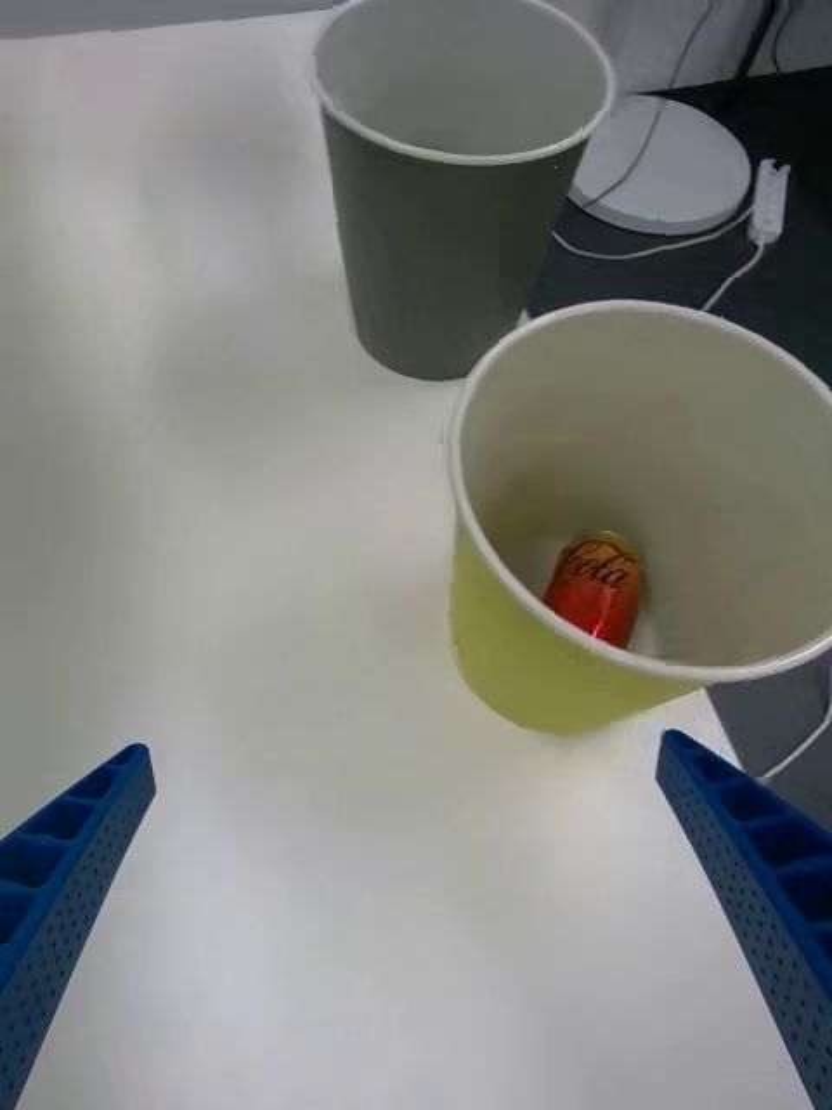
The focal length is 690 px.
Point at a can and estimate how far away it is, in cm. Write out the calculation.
Position in the image: (593, 585)
Edges: (557, 565), (639, 602)
Span in the image = sqrt((639 - 557)^2 + (602 - 565)^2) = 90 px
Actual span ≈ 6.1 cm
Depth = focal length * actual span / span in the image = 690 * 6.1 / 90 = 46.8 cm
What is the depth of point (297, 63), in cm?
84.8
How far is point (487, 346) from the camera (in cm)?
60.2
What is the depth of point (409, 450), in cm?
59.5
